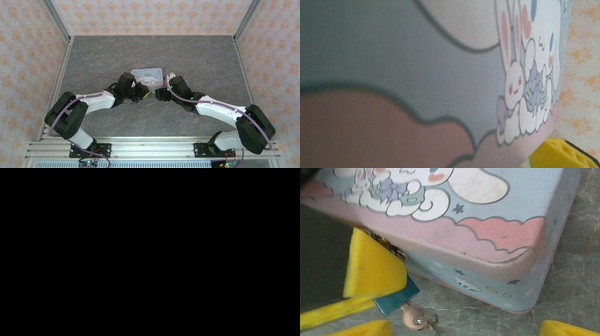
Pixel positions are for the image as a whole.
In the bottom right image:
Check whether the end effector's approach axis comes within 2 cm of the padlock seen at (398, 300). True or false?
false
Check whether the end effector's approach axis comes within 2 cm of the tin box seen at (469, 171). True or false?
false
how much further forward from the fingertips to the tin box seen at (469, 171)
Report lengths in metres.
0.060 m
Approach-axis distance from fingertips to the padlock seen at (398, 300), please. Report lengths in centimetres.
4.3 cm
